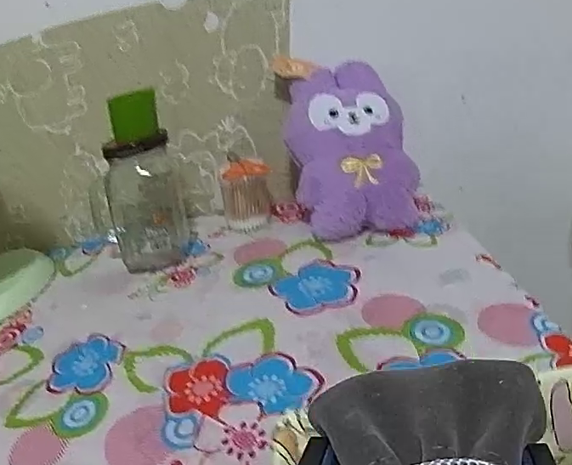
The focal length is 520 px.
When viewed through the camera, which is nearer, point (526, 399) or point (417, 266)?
point (526, 399)

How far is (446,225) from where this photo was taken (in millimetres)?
577

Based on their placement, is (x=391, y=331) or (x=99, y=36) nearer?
(x=391, y=331)

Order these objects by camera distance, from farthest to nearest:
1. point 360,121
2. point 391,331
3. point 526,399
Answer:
point 360,121 > point 391,331 > point 526,399

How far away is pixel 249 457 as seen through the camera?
0.30 metres

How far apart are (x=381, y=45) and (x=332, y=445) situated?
24.44 inches

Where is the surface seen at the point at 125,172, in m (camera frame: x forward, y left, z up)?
(0.526, 0.169, 0.065)

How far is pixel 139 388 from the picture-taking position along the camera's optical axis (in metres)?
0.38

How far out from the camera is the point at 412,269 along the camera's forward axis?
493mm

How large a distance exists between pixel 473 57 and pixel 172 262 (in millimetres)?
468

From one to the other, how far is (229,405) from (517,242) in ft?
1.97

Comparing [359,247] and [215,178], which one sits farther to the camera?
[215,178]

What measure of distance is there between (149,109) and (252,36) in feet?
0.59

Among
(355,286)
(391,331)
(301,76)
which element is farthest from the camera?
(301,76)

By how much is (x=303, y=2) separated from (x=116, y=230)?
348 millimetres

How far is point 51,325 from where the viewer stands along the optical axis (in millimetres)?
499

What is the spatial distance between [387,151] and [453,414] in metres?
0.50

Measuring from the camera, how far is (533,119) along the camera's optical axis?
70.0 centimetres

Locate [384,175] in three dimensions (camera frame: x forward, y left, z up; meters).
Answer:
(0.561, -0.105, 0.063)

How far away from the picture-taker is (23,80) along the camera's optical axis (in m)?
0.61

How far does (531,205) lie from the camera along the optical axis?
754 millimetres

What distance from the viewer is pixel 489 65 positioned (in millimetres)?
664

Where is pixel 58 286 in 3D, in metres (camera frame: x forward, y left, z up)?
(0.579, 0.274, -0.052)
